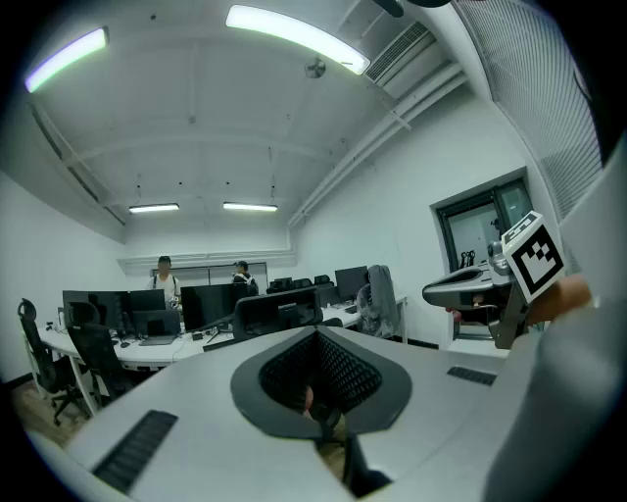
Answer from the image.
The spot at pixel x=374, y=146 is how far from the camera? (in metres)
Around 1.791 metres.
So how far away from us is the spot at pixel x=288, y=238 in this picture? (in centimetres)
Estimated at 478.7 centimetres.
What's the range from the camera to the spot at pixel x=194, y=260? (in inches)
I'd estimate 135.6 inches.
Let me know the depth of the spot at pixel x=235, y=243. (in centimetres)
410.8 centimetres, roughly.
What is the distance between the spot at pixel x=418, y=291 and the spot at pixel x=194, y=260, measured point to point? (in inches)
My estimate is 198.5 inches.
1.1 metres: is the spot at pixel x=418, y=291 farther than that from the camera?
yes
